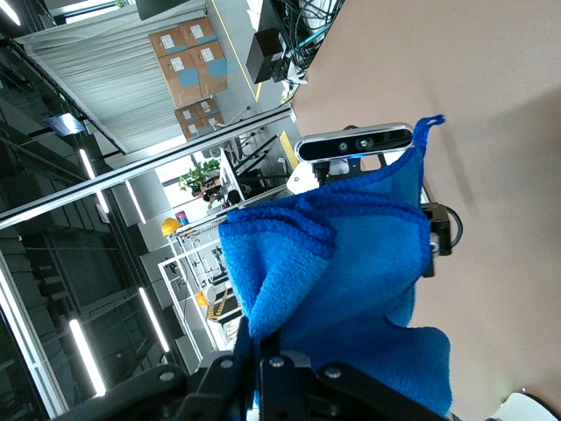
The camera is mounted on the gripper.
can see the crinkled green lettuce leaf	no
the point at x=475, y=313 camera range (m)	0.775
direct distance the point at x=337, y=152–the towel at pixel x=351, y=272 (m)	0.254
